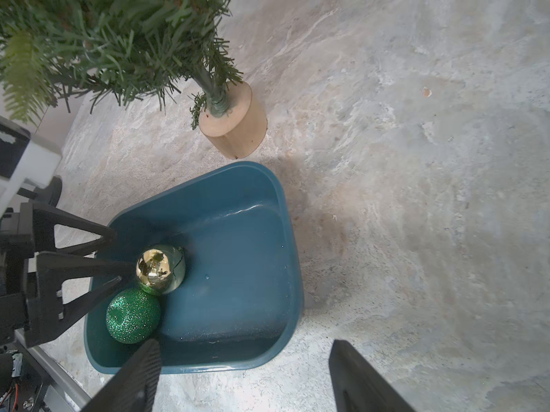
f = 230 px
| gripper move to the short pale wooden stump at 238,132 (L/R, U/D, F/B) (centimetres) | left by 0.9, up by 5.0, forward by 22.7 |
